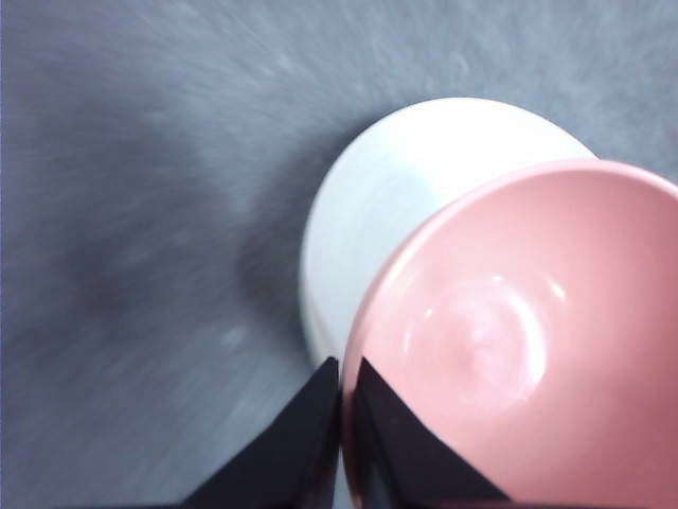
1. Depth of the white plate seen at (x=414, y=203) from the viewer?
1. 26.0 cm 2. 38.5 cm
1
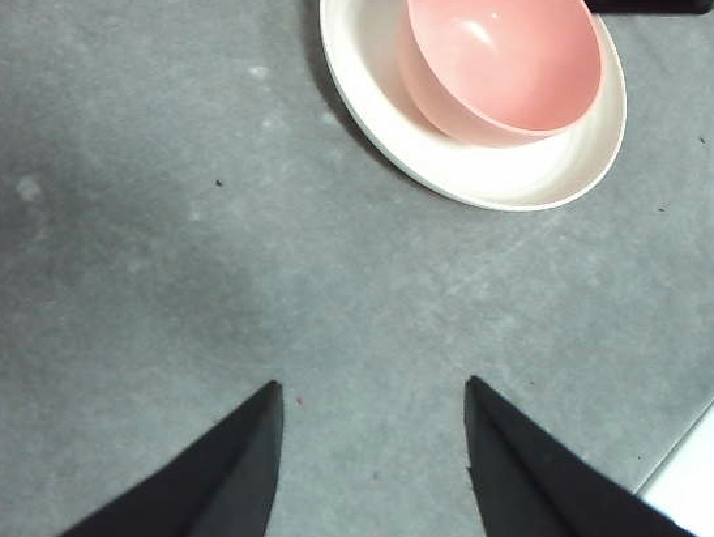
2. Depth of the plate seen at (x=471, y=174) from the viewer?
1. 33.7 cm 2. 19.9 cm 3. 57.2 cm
1
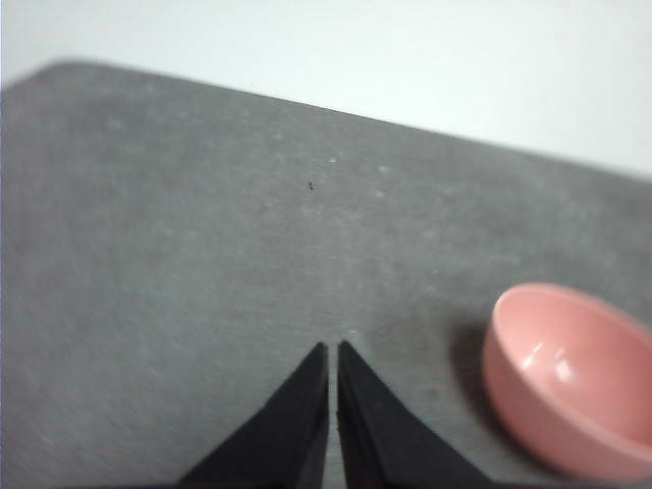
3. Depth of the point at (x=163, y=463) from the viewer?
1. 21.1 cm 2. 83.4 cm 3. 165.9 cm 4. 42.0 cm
1
